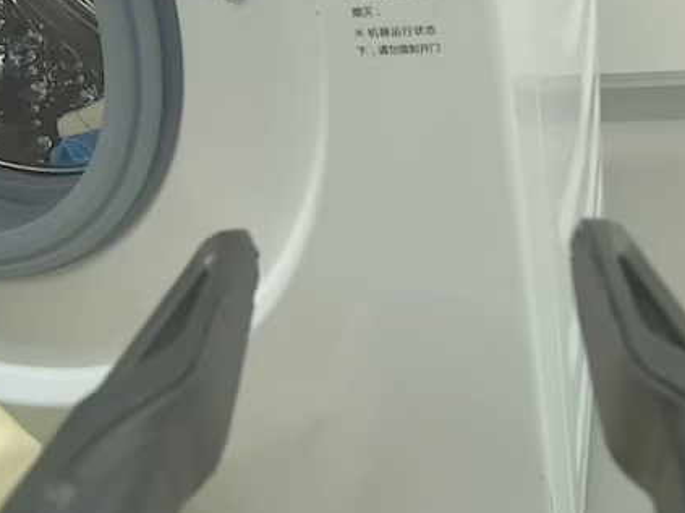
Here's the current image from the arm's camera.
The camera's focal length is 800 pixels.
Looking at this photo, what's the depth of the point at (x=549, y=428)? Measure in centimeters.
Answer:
It's roughly 37.7 centimeters from the lens.
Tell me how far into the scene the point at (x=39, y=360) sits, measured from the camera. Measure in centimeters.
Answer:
I'd say 48.9 centimeters.
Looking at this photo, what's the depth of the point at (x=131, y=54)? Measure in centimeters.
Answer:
Roughly 32.0 centimeters.
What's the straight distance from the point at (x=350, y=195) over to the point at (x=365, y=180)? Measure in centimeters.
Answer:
Roughly 1.0 centimeters.
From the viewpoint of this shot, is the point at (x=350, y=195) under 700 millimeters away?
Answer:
yes
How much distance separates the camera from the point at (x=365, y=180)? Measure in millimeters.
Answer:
Its depth is about 301 millimeters.
